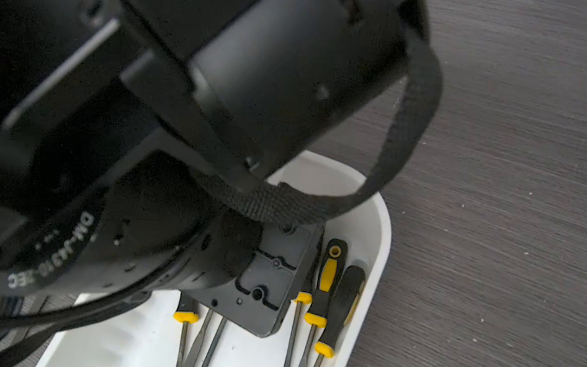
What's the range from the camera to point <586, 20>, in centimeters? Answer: 39.6 cm
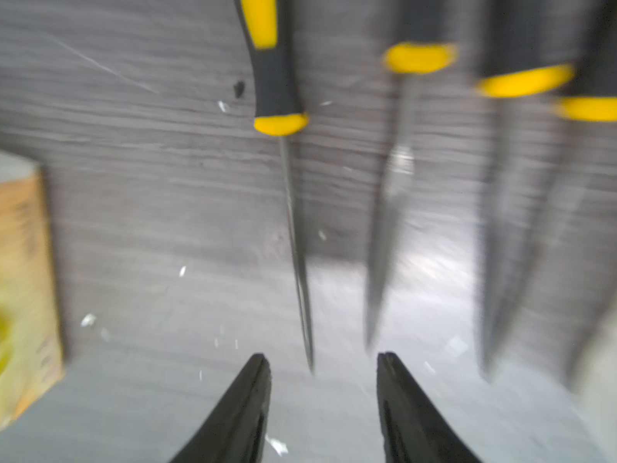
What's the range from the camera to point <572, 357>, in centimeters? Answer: 11.2 cm
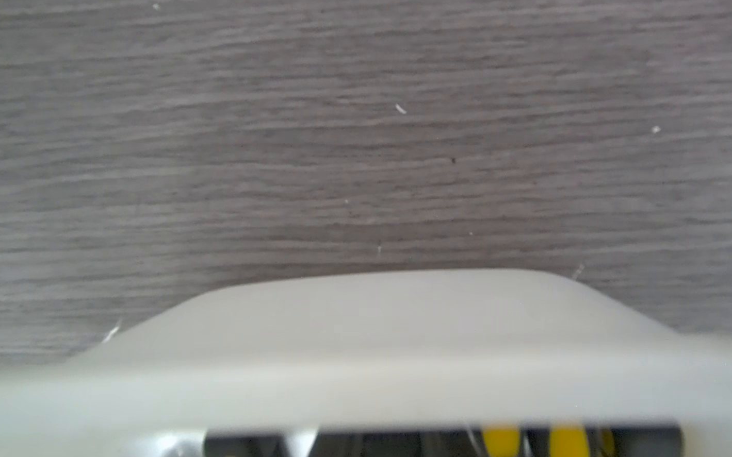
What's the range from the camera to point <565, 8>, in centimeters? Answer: 7.6 cm
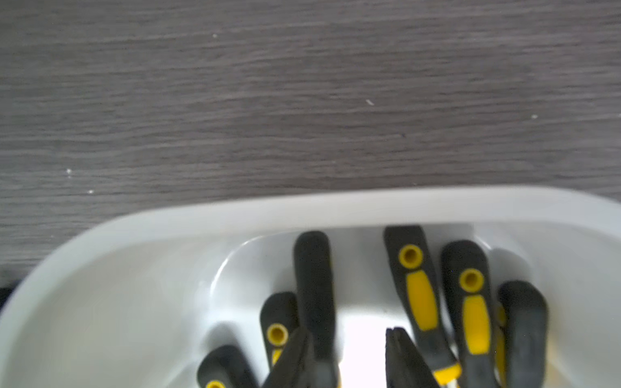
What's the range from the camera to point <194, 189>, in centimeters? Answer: 12.2 cm
